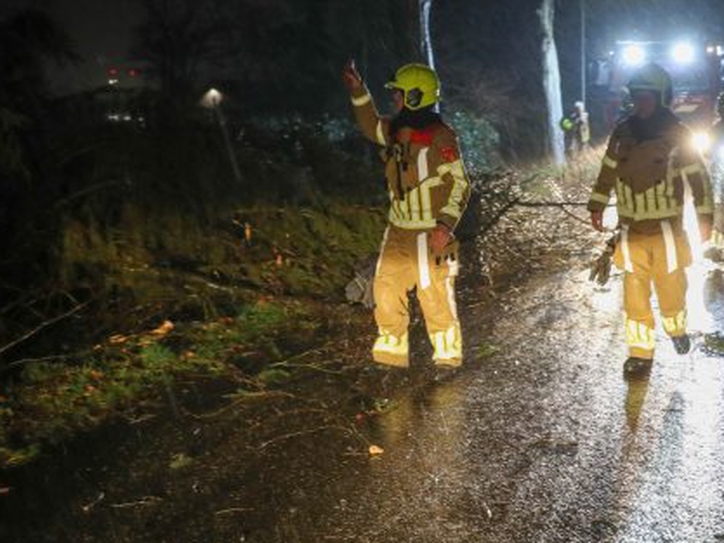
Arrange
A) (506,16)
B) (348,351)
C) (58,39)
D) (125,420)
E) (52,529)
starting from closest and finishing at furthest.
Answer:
(52,529)
(125,420)
(348,351)
(58,39)
(506,16)

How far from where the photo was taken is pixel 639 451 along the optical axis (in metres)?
4.37

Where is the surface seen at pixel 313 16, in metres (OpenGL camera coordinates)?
(-1.91, 10.10, -30.27)

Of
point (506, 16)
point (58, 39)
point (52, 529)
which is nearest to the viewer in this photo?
point (52, 529)

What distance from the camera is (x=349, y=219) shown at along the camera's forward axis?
30.7 feet

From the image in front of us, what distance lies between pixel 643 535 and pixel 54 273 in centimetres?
545

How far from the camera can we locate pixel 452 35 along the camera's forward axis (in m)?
28.0

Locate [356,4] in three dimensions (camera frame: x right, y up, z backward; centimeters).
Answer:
(-20, 1020, -2899)

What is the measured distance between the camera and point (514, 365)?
19.6 feet

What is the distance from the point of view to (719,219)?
9642 mm

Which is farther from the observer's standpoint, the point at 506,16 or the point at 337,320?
the point at 506,16

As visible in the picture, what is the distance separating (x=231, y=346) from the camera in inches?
266

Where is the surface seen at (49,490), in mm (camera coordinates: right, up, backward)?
(-1717, -1202, -4615)

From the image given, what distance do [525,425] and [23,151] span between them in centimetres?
569

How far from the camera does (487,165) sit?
2020cm

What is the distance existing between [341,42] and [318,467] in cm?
2701

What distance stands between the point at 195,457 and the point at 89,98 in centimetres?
517

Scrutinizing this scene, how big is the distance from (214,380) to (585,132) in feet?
62.6

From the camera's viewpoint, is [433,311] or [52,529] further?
[433,311]

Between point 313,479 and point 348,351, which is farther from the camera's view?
point 348,351

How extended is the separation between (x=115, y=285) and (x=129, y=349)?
1.01 meters

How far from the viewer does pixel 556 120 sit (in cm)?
2136

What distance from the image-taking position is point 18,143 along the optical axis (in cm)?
762
